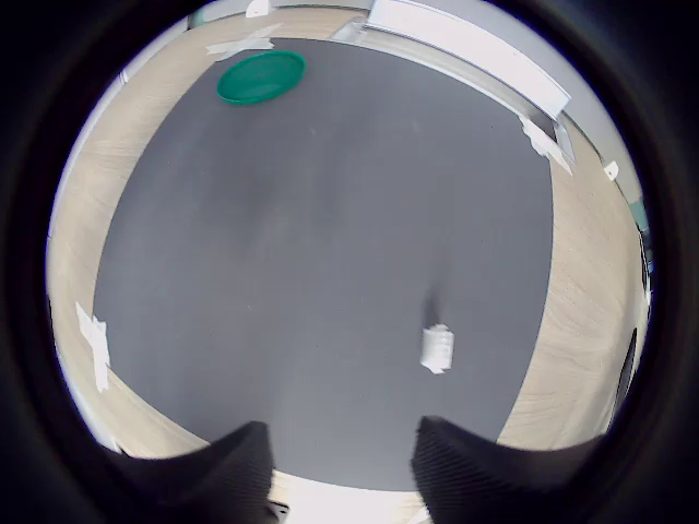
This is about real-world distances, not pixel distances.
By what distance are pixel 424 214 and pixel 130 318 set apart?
0.782 ft

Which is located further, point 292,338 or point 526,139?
point 526,139

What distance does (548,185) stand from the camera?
9.16 inches

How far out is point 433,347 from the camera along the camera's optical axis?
17.7 centimetres

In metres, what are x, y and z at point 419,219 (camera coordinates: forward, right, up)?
(0.205, 0.046, 0.034)

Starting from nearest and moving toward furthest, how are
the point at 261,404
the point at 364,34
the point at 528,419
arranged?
the point at 261,404, the point at 528,419, the point at 364,34

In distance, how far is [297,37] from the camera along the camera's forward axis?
227mm

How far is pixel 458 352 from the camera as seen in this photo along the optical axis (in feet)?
0.644

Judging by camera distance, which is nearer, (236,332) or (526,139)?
(236,332)

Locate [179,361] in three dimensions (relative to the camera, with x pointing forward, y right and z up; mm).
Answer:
(170, -120, -64)

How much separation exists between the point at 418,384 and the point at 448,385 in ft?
0.076

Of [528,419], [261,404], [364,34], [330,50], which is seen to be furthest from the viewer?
[364,34]

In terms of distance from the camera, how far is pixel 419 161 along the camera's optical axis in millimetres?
213

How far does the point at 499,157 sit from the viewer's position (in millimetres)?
226

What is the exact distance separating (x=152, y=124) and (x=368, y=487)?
0.385 metres

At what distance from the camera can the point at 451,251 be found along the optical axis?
8.07 inches

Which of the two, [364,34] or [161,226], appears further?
[364,34]

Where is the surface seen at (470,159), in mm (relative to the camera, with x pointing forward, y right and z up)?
(220, 96, 91)

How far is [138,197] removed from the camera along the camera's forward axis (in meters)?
0.181

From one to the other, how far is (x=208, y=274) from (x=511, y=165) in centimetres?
26.3

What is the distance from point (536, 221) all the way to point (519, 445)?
8.65 inches

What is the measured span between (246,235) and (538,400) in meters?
0.283

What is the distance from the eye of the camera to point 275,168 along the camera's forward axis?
19.8cm
